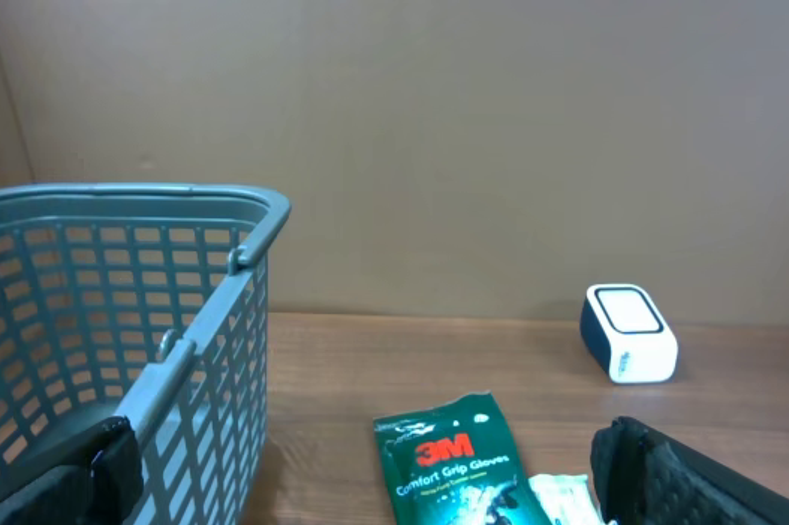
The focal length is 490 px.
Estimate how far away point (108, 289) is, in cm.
50.2
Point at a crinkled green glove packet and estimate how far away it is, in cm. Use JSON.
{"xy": [457, 485], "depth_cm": 44.6}
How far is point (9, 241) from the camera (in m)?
0.469
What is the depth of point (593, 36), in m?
0.601
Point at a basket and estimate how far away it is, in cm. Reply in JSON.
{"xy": [62, 278], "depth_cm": 50.8}
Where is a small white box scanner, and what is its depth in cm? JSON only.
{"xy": [623, 328], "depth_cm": 63.1}
